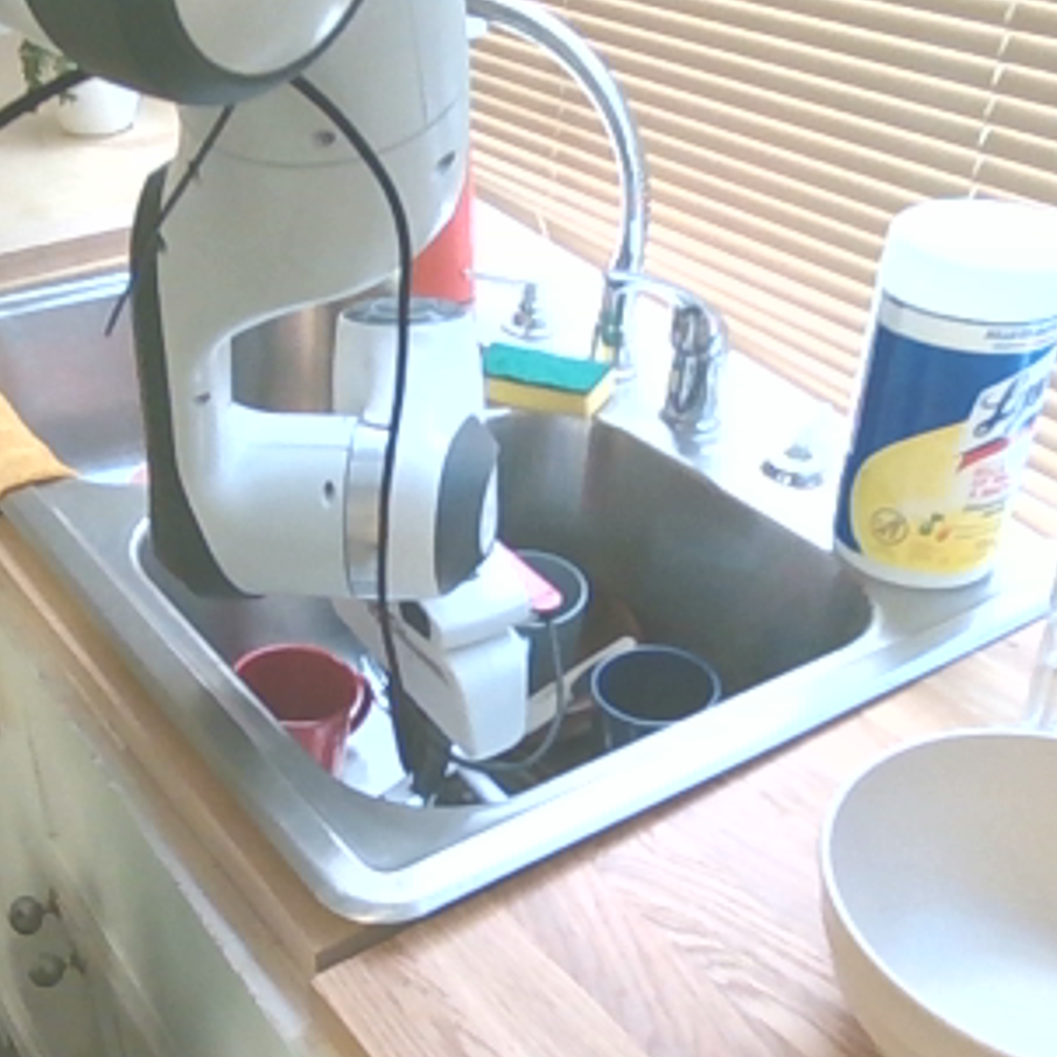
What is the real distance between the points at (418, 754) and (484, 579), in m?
0.17
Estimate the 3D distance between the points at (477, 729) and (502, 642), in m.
0.05
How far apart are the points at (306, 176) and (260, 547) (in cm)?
22.1
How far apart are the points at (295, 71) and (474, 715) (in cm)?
39.1
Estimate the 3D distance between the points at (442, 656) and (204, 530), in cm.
15.5
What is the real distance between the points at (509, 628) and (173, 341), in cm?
24.9
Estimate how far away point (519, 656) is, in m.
0.80
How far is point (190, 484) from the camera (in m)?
0.71
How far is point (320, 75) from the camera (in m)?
0.51
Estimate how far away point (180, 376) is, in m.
0.69
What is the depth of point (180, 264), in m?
0.58
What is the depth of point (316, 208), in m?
0.55
